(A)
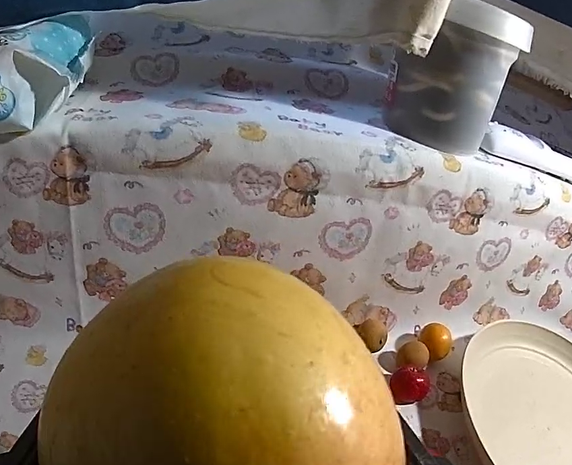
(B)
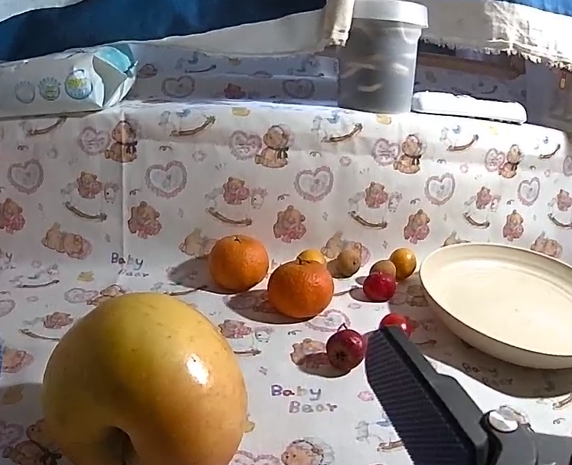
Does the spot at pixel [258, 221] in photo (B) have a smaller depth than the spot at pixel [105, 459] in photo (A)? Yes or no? No.
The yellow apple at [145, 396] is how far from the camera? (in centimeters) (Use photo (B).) 13.5 centimetres.
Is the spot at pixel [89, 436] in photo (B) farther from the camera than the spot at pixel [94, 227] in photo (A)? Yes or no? No.
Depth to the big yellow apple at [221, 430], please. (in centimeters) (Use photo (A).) 5.7 centimetres.
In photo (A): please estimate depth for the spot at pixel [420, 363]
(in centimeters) 27.7 centimetres.
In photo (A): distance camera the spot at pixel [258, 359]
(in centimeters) 6.4 centimetres.
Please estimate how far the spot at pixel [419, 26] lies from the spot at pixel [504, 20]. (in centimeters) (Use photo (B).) 9.9 centimetres.
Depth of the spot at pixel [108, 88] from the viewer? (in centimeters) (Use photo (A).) 27.2 centimetres.
